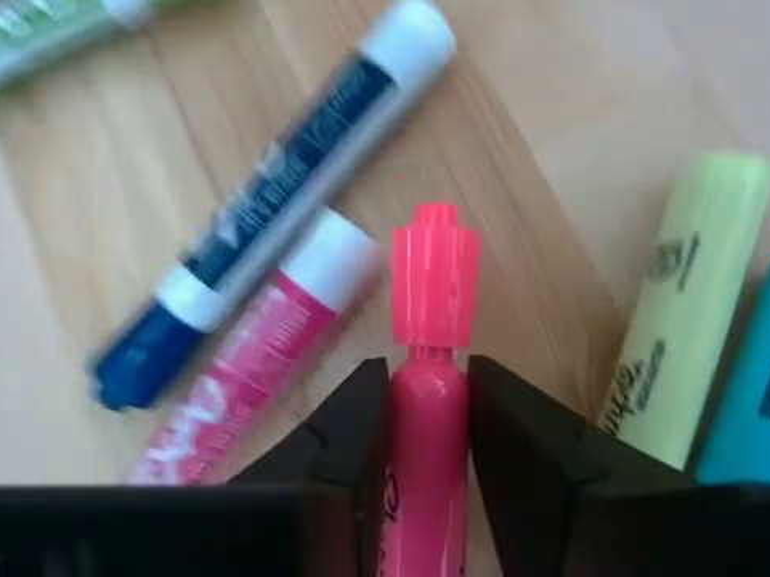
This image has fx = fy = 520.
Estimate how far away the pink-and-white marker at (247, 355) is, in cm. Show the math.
Real span ≈ 1.8 cm
Endpoints: (224, 338), (287, 385)
Span in pixels = √((287 − 224)² + (385 − 338)²) = 79 px
Distance from the camera = focal length × real span ÷ span in pixels = 520 × 1.8 ÷ 79 = 11.8 cm
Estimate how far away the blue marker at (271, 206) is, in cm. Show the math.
Real span ≈ 1.7 cm
Endpoints: (244, 183), (298, 229)
Span in pixels = √((298 − 244)² + (229 − 183)²) = 71 px
Distance from the camera = focal length × real span ÷ span in pixels = 520 × 1.7 ÷ 71 = 12.5 cm
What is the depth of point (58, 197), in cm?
14.7
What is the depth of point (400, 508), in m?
0.094
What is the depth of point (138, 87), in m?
0.148
